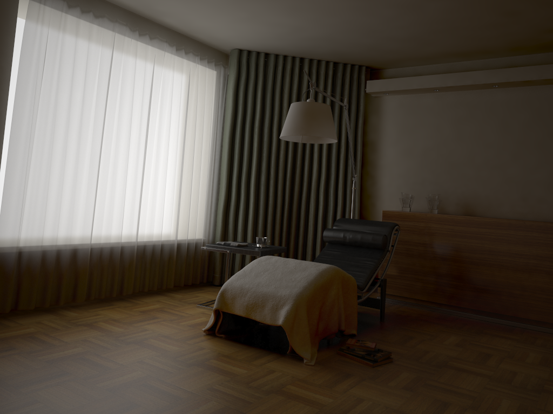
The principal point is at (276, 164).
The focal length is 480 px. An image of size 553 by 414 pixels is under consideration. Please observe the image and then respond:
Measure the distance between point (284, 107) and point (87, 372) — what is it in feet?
10.9

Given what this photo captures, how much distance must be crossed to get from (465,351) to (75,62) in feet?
11.5

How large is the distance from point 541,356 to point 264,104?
3.29 m

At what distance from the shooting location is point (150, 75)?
423cm

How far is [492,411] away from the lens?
2275 mm

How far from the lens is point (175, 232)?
4481 millimetres

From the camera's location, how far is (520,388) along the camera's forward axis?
2596mm

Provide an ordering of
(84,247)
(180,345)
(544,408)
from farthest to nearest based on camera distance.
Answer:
(84,247) → (180,345) → (544,408)

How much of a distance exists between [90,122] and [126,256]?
1.15 metres

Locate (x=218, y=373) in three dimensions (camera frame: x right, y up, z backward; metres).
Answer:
(-0.30, -1.10, -2.51)

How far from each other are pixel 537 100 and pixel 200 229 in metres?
3.46

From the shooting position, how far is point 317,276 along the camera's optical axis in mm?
3067

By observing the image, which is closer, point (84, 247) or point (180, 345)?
point (180, 345)

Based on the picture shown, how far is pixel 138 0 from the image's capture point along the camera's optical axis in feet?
12.8

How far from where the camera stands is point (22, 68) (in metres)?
3.31

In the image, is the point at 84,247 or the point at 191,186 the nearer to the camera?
the point at 84,247

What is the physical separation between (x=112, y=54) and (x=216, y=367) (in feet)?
8.48

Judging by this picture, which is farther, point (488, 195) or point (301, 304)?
point (488, 195)

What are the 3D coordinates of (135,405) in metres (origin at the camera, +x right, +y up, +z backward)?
(-0.61, -1.05, -2.08)

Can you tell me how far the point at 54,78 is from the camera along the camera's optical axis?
3.50m

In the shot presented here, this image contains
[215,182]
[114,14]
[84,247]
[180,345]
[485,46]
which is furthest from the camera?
[215,182]

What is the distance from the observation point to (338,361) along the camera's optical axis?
2.82 meters

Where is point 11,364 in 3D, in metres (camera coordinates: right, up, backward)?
(-1.36, -1.03, -2.44)
